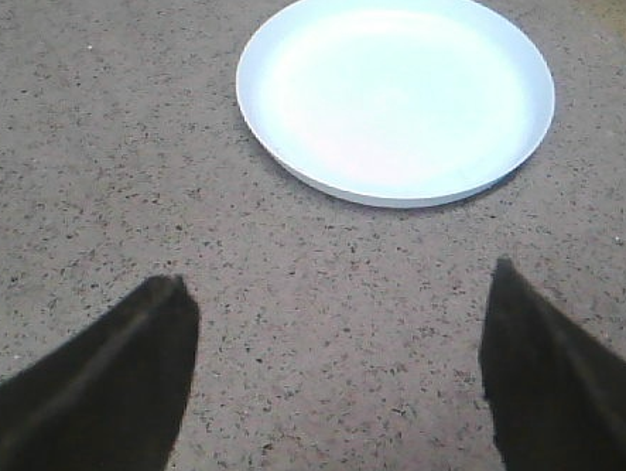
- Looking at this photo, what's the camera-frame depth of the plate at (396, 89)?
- About 16.0 in from the camera.
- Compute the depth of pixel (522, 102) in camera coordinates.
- Depth: 15.5 in.
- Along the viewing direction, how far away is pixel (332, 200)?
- Roughly 14.3 in.
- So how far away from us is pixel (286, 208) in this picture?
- About 14.2 in from the camera.
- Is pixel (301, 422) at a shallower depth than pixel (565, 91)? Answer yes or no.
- Yes
